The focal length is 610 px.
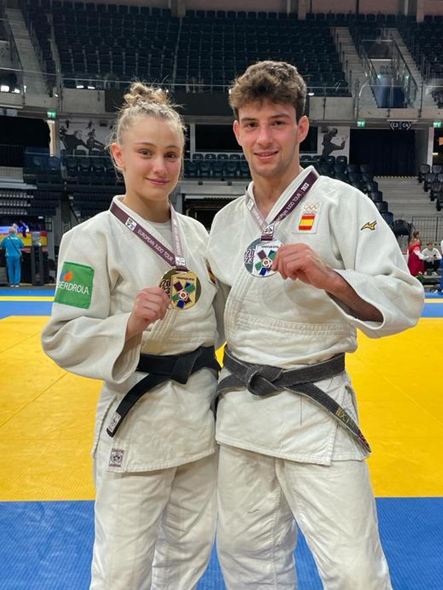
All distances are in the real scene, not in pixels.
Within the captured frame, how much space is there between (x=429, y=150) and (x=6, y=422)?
2033 cm

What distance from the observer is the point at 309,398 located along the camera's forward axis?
5.29 ft

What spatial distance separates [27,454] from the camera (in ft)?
12.3

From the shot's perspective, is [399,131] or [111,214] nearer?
[111,214]

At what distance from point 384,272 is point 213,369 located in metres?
0.62

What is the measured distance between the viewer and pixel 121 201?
178 centimetres

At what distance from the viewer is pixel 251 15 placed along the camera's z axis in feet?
79.1

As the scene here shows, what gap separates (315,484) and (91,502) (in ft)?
6.11

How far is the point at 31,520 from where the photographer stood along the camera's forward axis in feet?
9.43

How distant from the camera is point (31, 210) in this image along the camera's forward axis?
18328 millimetres

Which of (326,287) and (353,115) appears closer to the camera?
(326,287)

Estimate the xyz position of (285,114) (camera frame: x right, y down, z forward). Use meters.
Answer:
(0.17, -0.47, 1.64)

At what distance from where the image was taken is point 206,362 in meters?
1.81

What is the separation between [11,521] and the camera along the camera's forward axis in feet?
9.40

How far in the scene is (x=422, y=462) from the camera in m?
3.55

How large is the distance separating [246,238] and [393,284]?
1.47 ft

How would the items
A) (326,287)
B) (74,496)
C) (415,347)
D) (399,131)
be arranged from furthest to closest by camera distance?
(399,131)
(415,347)
(74,496)
(326,287)

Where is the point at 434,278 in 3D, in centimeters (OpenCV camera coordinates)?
(539, -41, 1526)

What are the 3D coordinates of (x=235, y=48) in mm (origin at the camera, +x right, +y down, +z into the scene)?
(529, -8660, 22391)

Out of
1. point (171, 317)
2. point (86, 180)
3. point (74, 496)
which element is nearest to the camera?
point (171, 317)

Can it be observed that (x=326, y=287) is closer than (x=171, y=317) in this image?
Yes

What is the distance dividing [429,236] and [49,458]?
1689cm

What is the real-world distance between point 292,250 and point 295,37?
2352 centimetres
